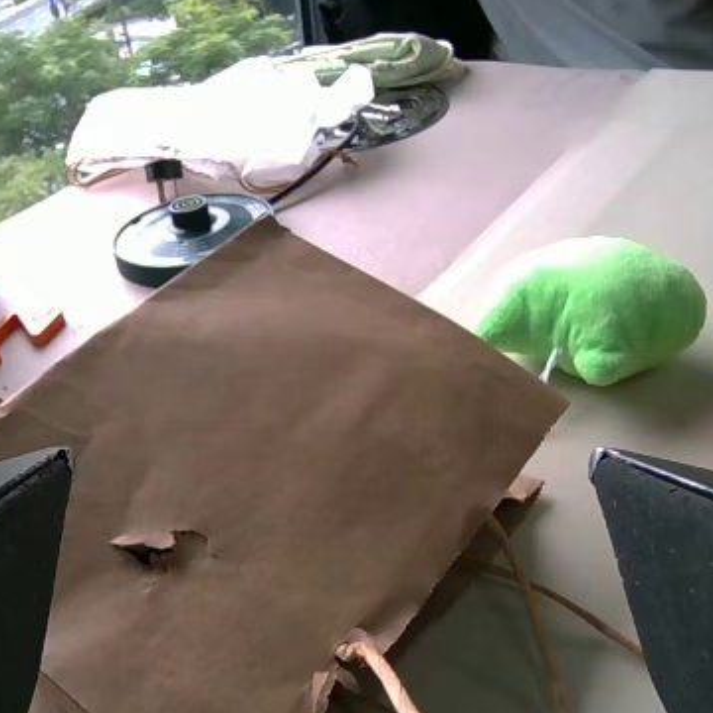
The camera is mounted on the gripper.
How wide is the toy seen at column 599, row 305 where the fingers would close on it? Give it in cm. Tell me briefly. roughly 8 cm
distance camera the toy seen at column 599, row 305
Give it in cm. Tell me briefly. Depth: 33 cm.
